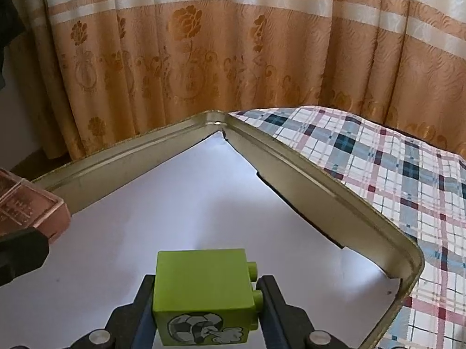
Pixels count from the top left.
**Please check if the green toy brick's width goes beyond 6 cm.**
no

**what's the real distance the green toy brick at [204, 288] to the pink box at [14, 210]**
Close to 9.7 cm.

